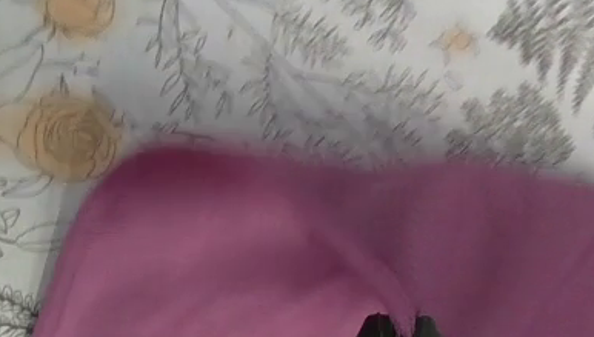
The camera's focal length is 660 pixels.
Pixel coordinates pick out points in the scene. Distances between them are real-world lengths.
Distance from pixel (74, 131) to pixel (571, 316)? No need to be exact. Estimated: 0.22 m.
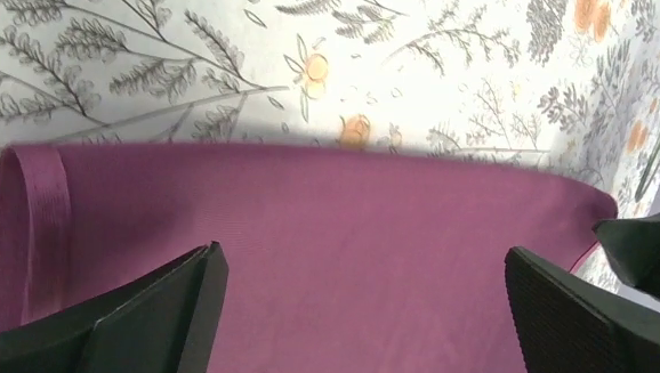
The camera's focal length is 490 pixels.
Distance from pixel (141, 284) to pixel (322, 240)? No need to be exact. Estimated: 0.11 m.
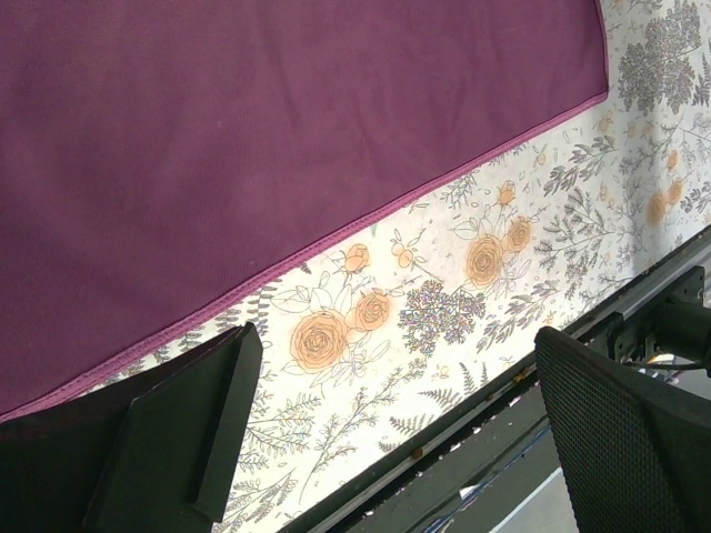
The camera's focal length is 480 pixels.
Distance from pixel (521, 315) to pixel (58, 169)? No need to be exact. Estimated: 0.34 m.
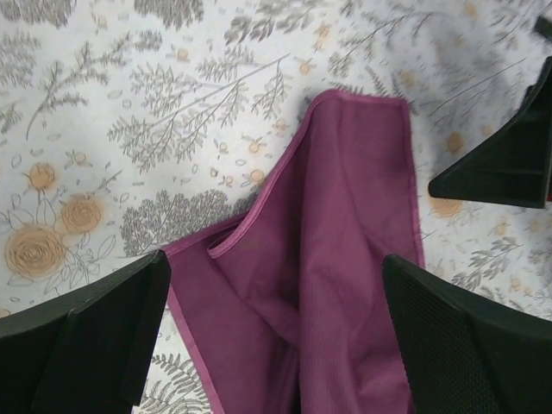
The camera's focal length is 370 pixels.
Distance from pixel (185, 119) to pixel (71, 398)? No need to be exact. Estimated: 0.25 m.
